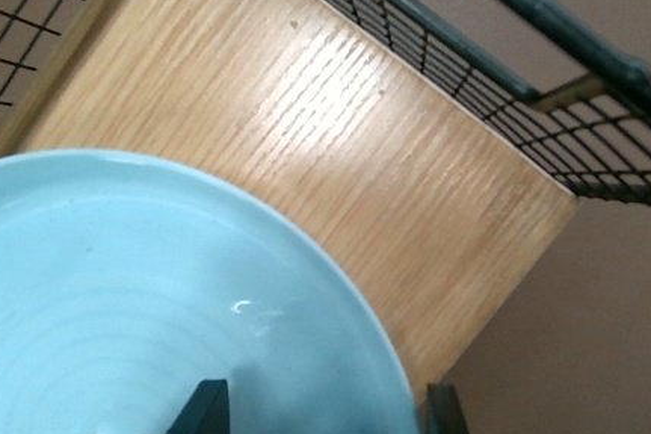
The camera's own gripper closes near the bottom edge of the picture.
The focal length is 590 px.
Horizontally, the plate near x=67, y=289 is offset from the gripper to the left.
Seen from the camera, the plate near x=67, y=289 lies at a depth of 17.2 centimeters.
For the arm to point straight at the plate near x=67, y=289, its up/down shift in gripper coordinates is 3.2 centimeters up.
